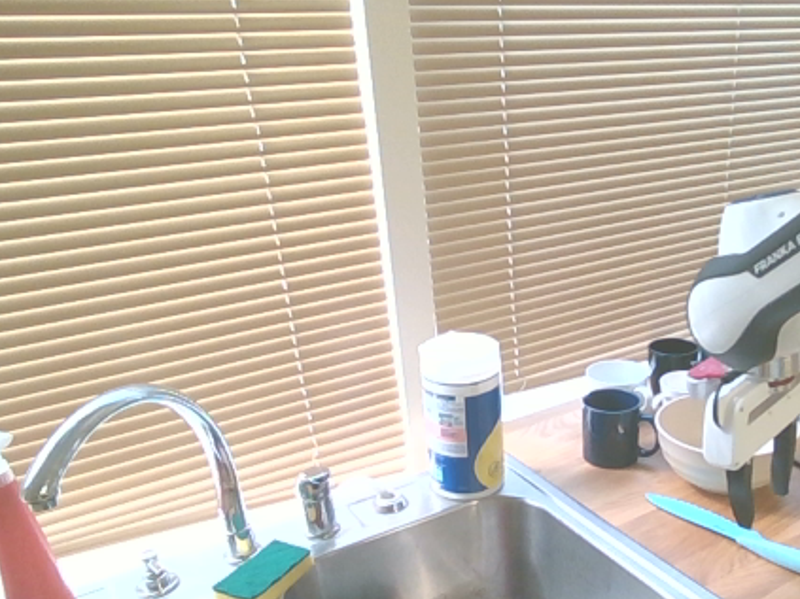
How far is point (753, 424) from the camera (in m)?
0.753
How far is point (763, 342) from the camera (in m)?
0.602
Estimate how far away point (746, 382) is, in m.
0.750
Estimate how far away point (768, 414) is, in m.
0.775
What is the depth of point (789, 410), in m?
0.810
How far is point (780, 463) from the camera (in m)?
0.857
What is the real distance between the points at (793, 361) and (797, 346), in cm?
11.9
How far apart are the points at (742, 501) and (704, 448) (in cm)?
9.4
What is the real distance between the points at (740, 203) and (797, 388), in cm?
22.8
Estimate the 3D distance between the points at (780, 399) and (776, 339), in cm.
20.2
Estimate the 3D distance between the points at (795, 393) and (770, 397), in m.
0.055
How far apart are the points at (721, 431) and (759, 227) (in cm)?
19.5
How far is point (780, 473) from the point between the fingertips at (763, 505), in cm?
4.5
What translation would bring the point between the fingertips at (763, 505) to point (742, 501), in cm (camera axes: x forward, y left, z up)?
-4.8, 4.0, 1.1
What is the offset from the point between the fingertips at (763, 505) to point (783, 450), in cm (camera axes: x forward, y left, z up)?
0.2, -2.4, 6.1
